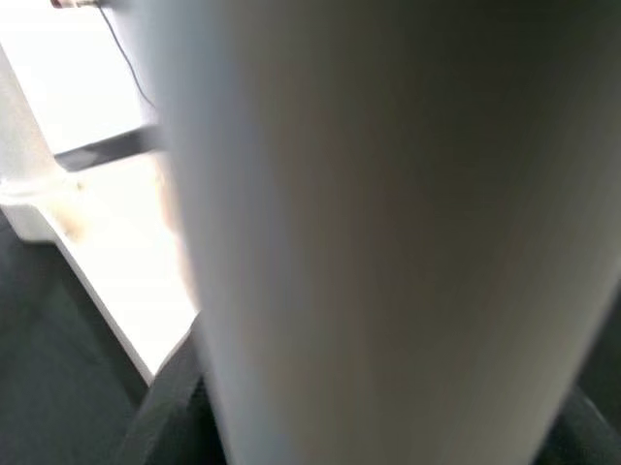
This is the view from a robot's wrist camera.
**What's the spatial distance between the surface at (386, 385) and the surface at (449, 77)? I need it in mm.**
40

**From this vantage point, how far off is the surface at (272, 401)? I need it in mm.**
61

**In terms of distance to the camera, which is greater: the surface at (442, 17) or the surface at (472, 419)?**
surface at (472, 419)

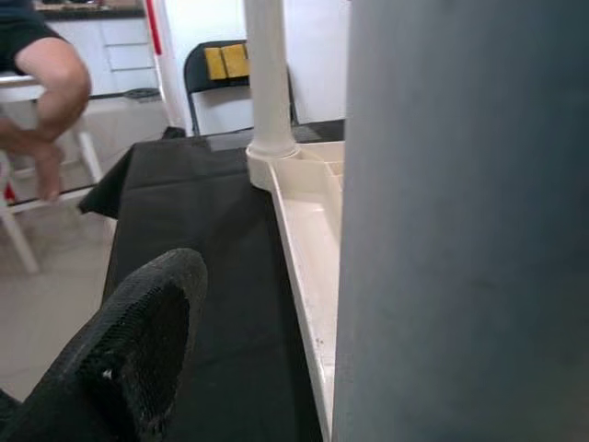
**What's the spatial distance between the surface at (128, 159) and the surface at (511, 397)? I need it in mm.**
707

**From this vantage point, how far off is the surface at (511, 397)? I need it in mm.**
46

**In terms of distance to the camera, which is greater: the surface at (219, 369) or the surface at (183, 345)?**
surface at (219, 369)

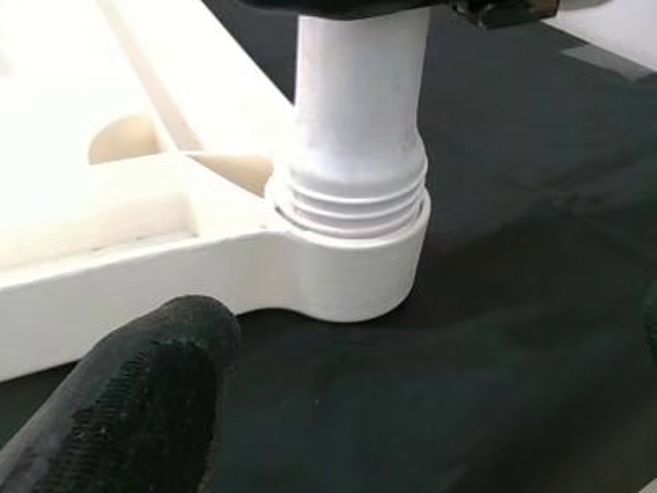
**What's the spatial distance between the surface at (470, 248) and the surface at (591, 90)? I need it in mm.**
242

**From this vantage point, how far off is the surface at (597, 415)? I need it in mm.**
227

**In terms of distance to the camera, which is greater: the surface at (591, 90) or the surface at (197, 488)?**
surface at (591, 90)

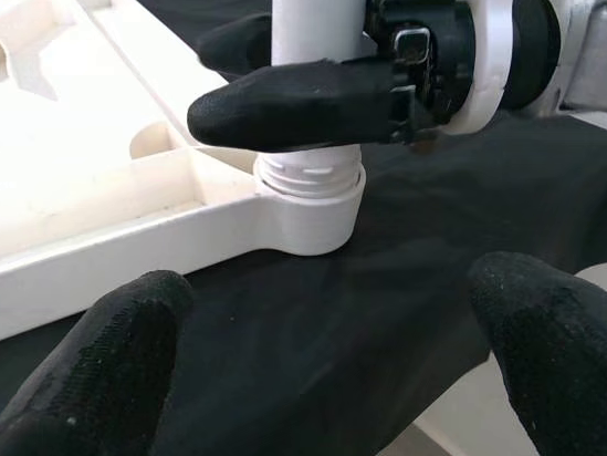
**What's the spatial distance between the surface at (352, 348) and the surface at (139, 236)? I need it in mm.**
99

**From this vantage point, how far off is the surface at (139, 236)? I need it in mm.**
173

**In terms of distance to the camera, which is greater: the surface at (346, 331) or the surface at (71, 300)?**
surface at (346, 331)

